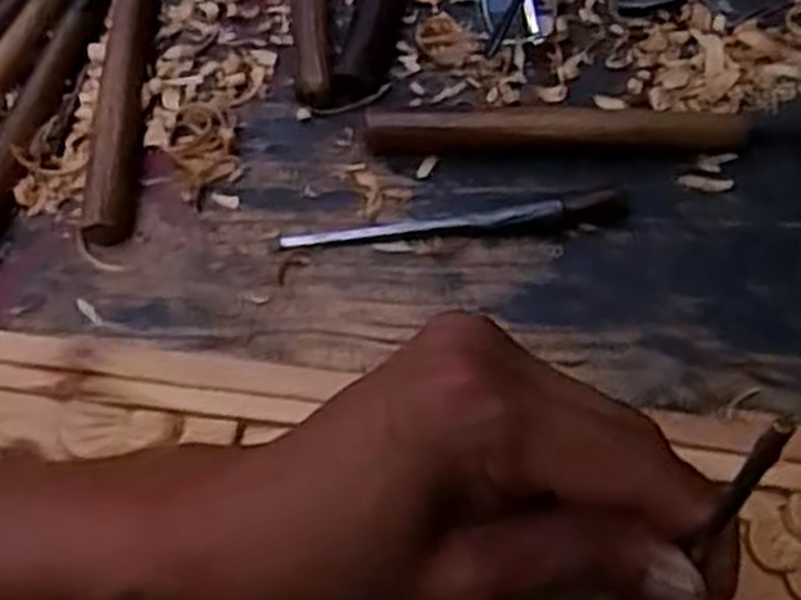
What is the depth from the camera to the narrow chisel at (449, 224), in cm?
41.1
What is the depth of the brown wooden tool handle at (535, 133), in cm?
42.8
